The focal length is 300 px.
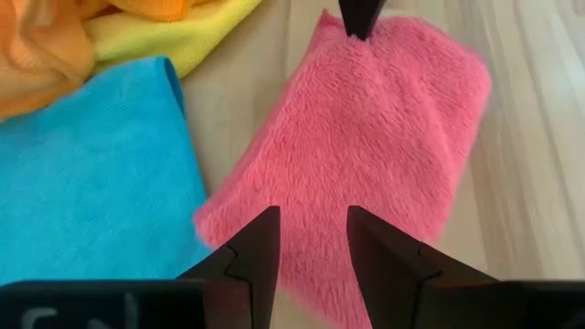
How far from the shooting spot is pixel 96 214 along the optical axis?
16.1cm

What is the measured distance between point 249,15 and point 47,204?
0.178 metres

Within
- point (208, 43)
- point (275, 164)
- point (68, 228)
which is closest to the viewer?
point (275, 164)

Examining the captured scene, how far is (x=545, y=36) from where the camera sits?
0.204 metres

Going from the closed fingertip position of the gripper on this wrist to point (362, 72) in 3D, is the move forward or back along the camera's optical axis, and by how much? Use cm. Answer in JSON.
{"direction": "forward", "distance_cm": 3.2}

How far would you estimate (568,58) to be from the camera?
19.6cm

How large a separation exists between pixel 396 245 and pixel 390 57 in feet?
0.342

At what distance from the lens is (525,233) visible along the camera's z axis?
158 mm

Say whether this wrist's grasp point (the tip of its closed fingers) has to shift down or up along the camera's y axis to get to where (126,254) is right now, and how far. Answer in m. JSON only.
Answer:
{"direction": "down", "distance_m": 0.027}

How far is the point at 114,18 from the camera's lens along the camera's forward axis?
18.3cm

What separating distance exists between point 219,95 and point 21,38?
0.104 meters

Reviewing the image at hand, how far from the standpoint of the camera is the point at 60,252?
155mm

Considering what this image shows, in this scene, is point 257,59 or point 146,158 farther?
point 257,59

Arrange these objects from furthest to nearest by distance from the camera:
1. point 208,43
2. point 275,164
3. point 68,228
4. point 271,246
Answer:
point 208,43
point 68,228
point 275,164
point 271,246

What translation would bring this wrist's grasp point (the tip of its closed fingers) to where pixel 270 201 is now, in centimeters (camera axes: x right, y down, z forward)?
(-2.0, -0.3, 1.6)

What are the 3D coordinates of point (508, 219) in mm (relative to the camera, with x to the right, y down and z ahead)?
(118, 29, 160)

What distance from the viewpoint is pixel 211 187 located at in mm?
172

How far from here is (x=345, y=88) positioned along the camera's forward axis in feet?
0.461

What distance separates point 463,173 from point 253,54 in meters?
0.154

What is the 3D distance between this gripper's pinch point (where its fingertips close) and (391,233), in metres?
0.032

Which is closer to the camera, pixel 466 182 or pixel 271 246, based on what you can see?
pixel 271 246

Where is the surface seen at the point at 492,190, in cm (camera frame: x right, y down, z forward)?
(11.3, 1.4, 16.7)

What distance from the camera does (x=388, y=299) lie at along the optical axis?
0.243ft

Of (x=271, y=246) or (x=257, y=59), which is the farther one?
(x=257, y=59)

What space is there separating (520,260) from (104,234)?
0.719 ft

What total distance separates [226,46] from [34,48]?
0.107 m

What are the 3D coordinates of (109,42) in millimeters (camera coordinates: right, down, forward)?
(-110, -74, 178)
